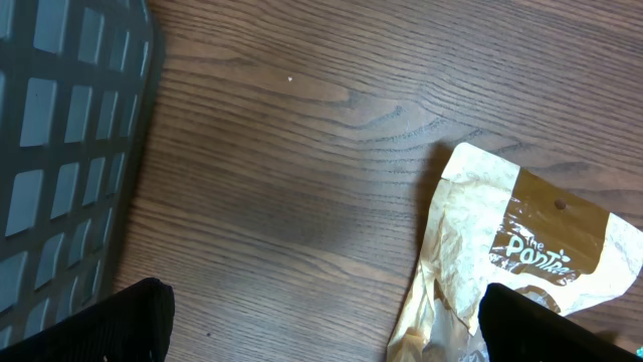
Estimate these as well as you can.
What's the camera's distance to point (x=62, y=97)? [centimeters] 14.2 centimeters
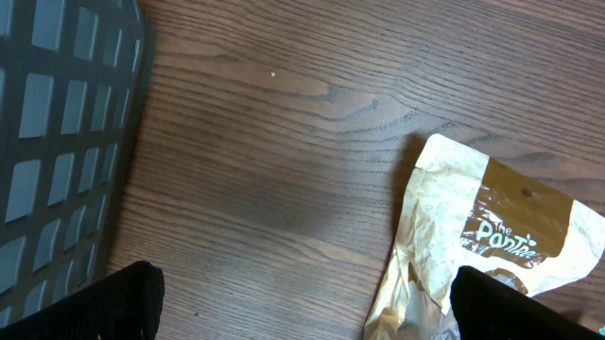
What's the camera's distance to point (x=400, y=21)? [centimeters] 23.1 centimeters
